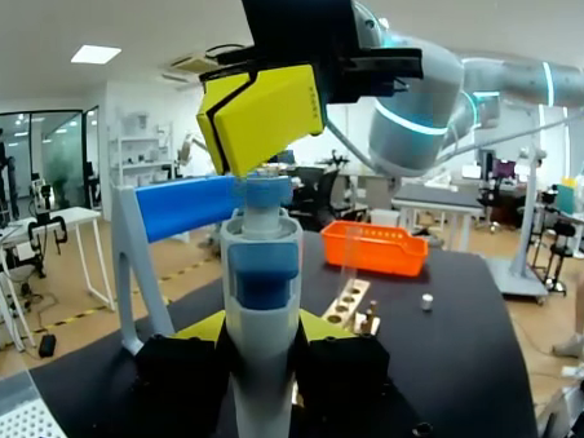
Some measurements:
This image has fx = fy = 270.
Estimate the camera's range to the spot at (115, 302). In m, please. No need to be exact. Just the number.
1.7
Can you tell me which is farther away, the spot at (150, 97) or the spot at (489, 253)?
spot at (150, 97)
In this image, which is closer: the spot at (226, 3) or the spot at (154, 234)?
spot at (154, 234)
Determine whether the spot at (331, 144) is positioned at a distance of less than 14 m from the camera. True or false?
True
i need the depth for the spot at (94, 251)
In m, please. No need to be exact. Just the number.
2.7
